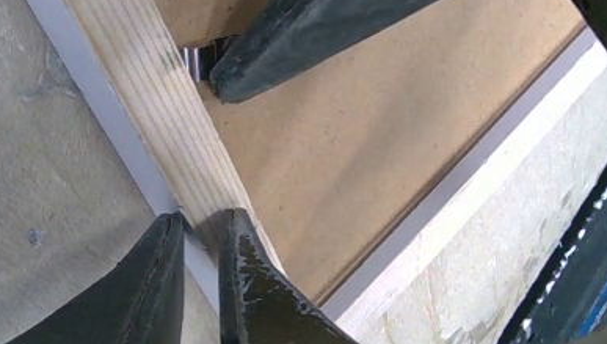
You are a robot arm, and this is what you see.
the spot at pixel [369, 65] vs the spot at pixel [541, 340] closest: spot at pixel [369, 65]
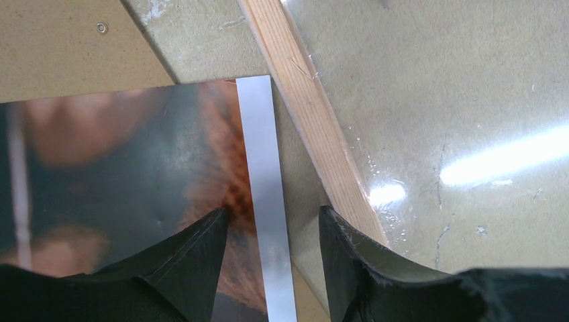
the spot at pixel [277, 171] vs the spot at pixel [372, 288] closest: spot at pixel [372, 288]
